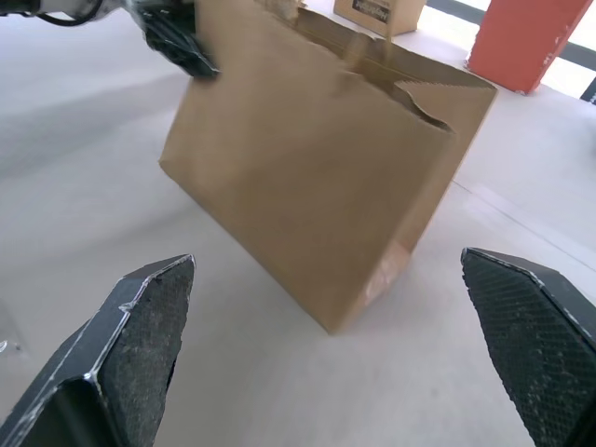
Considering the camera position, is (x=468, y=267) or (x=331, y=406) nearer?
(x=468, y=267)

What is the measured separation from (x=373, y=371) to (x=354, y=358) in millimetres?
14

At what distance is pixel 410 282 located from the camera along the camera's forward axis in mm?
273

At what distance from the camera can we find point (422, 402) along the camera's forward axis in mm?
212

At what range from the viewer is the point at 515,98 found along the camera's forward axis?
548 mm

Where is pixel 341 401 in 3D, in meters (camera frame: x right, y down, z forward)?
(0.027, 0.101, 0.207)

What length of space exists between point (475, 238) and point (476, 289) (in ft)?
0.836

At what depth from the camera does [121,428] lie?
2.38 inches

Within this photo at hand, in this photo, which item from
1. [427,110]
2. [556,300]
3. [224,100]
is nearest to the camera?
[556,300]

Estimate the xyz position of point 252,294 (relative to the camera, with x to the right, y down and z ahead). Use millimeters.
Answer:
(-28, 48, 249)

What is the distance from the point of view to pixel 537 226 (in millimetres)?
346

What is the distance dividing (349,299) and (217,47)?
0.195 m

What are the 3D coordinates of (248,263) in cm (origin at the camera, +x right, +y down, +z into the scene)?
(-3.3, 2.9, 26.7)

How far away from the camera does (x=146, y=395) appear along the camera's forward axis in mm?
69

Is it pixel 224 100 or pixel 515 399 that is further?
pixel 224 100

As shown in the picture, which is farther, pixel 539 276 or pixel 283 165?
pixel 283 165

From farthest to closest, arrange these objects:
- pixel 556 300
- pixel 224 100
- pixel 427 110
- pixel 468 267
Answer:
pixel 224 100 > pixel 427 110 > pixel 468 267 > pixel 556 300

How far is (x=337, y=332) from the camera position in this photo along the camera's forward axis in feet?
0.779

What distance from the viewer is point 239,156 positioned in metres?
0.265

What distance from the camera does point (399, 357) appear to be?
231mm

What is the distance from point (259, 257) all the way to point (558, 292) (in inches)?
8.44

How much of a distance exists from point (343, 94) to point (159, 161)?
0.624ft

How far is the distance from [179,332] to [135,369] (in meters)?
0.022
